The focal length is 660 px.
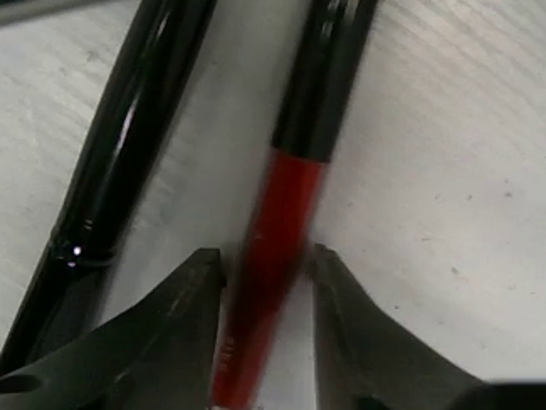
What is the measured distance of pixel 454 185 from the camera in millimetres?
143

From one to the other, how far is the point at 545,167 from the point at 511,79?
0.021 metres

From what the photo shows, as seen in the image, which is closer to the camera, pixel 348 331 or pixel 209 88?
pixel 348 331

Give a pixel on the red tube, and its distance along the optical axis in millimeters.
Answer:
(279,212), 138 millimeters

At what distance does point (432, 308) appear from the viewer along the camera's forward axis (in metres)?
0.153

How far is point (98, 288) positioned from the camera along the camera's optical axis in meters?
0.146

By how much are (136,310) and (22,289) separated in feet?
0.198

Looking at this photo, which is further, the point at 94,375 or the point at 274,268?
the point at 274,268

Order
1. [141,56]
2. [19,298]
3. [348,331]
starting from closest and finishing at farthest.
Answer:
[348,331], [141,56], [19,298]

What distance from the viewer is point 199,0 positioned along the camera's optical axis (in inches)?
4.98

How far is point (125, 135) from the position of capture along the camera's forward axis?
0.433 feet

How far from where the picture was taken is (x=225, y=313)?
0.498ft

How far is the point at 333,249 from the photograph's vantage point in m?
0.145

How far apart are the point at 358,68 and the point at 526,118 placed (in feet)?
0.126

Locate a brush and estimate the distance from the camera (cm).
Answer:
[135, 128], 13.2 cm

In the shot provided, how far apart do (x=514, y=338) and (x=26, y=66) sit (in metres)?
0.126

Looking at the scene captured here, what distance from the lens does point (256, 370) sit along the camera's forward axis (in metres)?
0.152

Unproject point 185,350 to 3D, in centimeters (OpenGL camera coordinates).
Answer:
(-1.3, -2.2, -9.9)

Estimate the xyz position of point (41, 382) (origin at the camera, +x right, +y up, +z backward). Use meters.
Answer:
(-0.026, -0.020, -0.074)
